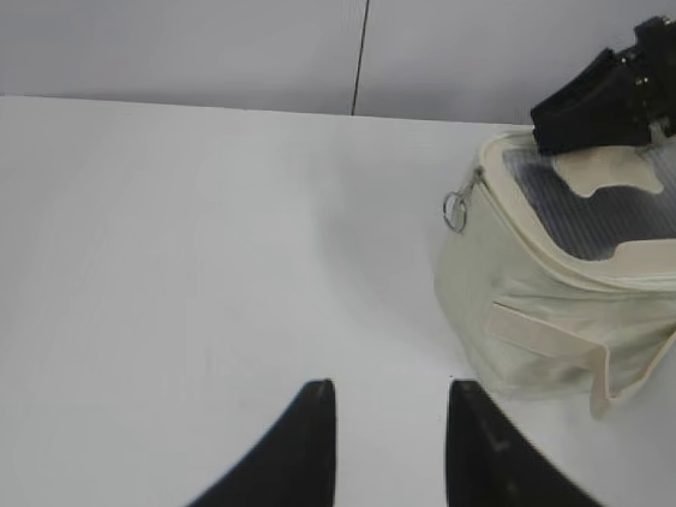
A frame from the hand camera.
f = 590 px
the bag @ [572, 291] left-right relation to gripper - right
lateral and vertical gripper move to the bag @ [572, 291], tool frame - 11.4 cm to the right, then 7.2 cm down
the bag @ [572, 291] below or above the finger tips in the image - above
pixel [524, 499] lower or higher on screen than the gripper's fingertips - lower
